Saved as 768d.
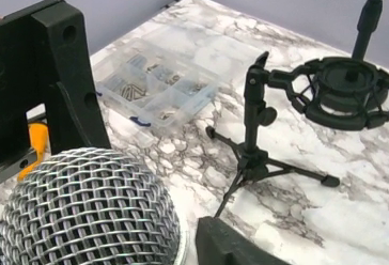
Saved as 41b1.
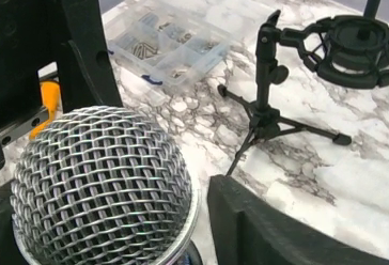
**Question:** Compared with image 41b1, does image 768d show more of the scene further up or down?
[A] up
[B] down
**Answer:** A

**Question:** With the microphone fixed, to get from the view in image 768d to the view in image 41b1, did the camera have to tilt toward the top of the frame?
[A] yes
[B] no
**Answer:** B

